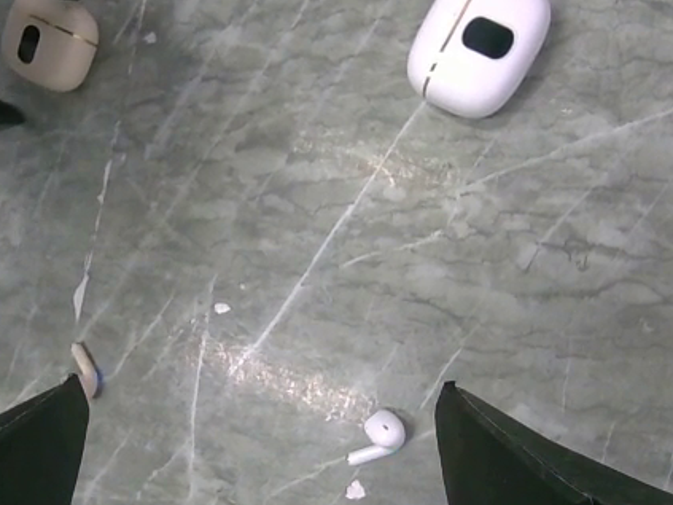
> Robot, is the charging case @ (482,31) under 300mm from your finger tips? Answer yes or no.
yes
